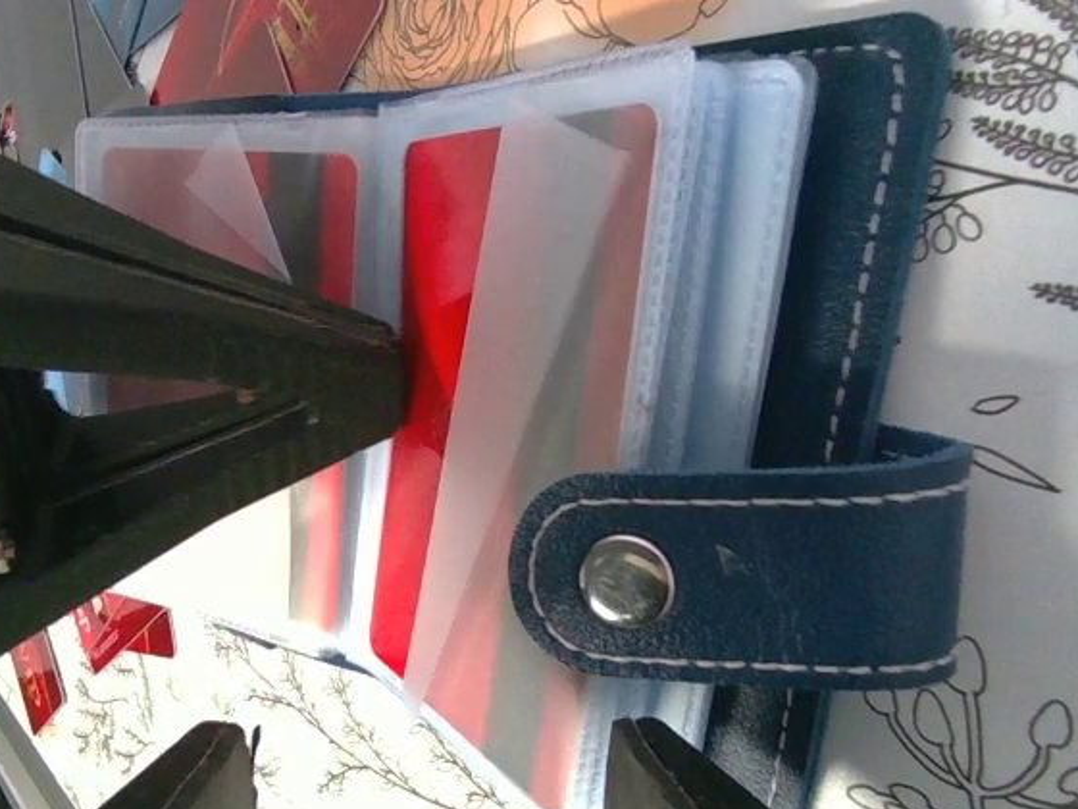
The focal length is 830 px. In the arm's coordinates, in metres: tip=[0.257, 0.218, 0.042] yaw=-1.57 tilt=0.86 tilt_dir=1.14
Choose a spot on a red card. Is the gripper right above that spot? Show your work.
Red card: pixel (43, 702)
Spot straight below the gripper: (537, 720)
Offset right in the picture ≈ -0.271 m
Offset up in the picture ≈ -0.084 m (measured parallel to the ground, though from here the point appears above the landing spot)
Picture right, in the arm's axes = (cos(yaw), sin(yaw)) = (cos(-1.57), sin(-1.57)) = (0.001, -1.000)
Picture up, in the arm's axes = (-sin(yaw), cos(yaw)) = (1.000, 0.001)
Move = offset right × picture right + offset up × picture up = -0.271 × (0.001, -1.000) + (-0.084) × (1.000, 0.001) = (-0.084, 0.271) m
Goal = tip + move = (0.257, 0.218) + (-0.084, 0.271) = (0.173, 0.489) m
Distance to move = √((-0.084)² + 0.271²) = 0.284 m
Lined up (within 0.02 m)? 0.284 ≥ 0.02, so no
